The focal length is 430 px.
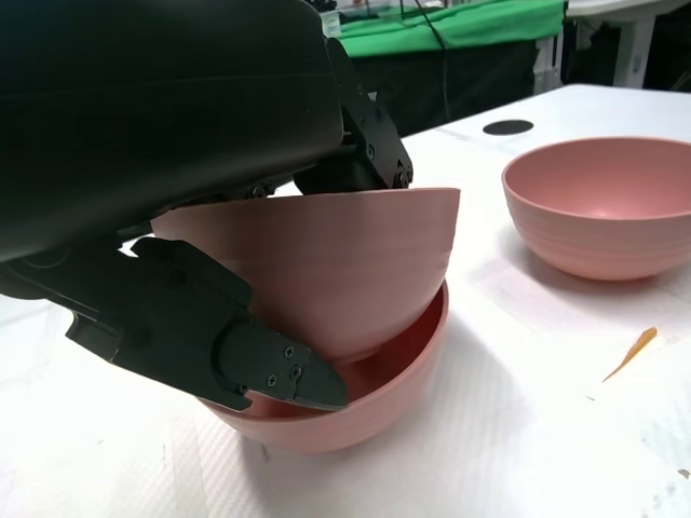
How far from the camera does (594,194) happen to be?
11.78 inches

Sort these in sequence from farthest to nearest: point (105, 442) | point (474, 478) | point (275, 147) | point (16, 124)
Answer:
point (105, 442), point (474, 478), point (275, 147), point (16, 124)

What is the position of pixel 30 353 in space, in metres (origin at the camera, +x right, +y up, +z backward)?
(-0.235, -0.069, -0.310)

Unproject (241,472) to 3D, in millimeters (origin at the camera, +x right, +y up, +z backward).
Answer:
(-50, -97, -193)

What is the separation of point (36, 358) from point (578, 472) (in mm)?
343

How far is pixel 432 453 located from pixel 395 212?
0.121 meters

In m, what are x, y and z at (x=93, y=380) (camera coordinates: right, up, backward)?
(-0.164, -0.077, -0.270)

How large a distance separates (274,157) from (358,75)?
0.814 m

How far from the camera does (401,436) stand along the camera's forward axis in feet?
0.632

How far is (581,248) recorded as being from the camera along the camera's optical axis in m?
0.225

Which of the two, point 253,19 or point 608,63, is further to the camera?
point 608,63

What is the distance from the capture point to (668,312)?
22.3cm

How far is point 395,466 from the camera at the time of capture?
0.180 metres

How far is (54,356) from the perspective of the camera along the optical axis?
301 millimetres

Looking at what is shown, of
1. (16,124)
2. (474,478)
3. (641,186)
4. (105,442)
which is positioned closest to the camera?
(16,124)

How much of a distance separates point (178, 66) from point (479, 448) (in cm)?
17.9

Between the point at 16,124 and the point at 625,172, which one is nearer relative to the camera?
the point at 16,124

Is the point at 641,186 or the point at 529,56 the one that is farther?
the point at 529,56

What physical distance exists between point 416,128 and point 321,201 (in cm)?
85.8

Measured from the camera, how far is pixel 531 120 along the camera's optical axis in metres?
0.534

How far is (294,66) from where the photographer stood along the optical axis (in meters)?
0.075

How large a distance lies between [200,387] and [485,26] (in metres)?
0.977

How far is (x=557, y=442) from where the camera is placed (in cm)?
17.5
